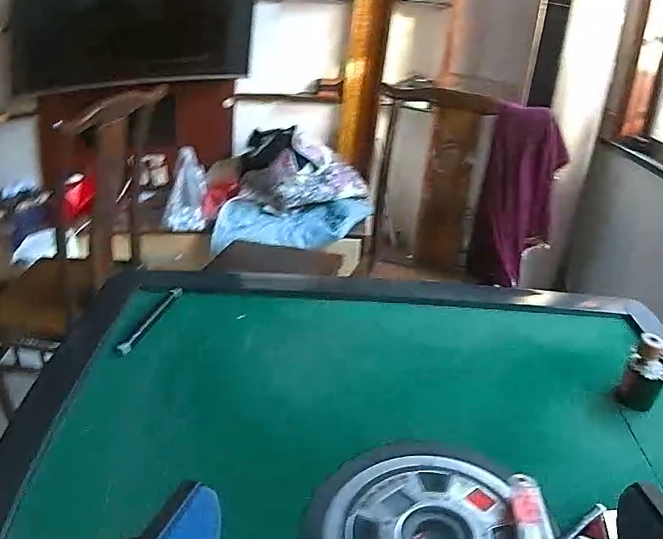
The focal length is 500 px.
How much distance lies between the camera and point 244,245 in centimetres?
150.2

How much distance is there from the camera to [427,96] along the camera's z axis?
1268 millimetres

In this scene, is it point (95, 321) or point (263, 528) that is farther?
point (95, 321)

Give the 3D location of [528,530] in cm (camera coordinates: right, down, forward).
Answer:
(16.2, 21.9, 35.2)

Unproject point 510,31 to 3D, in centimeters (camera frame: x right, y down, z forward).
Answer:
(72.4, -107.6, 190.1)

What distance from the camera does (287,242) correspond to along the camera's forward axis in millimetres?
1848

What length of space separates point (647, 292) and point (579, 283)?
0.468 metres

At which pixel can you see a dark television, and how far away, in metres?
(131,12), 1.852 metres

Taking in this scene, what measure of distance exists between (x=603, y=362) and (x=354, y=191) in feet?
5.060

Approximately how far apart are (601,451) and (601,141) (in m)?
1.847

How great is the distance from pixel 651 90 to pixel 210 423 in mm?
2108

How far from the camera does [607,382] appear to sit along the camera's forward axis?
570mm

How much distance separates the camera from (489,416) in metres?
0.511

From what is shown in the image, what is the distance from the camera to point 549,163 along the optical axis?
1205 millimetres

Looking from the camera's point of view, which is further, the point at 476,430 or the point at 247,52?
the point at 247,52

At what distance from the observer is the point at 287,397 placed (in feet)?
1.745

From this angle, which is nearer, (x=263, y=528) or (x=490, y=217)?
(x=263, y=528)

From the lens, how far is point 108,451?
44.4 cm
